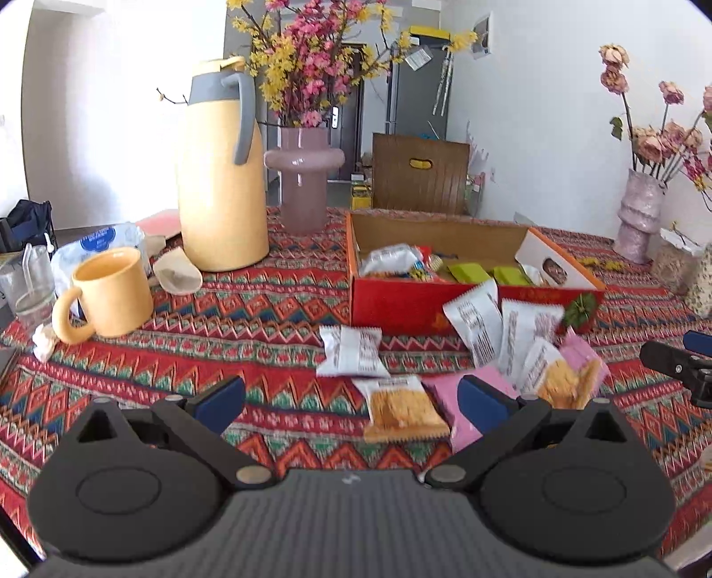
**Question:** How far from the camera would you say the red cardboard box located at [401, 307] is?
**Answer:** Around 0.331 m.

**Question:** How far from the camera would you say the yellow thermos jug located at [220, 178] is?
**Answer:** Around 0.400 m.

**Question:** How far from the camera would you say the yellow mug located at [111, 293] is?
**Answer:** Around 0.294 m.

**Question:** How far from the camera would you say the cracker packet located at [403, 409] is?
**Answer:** Around 0.250 m.

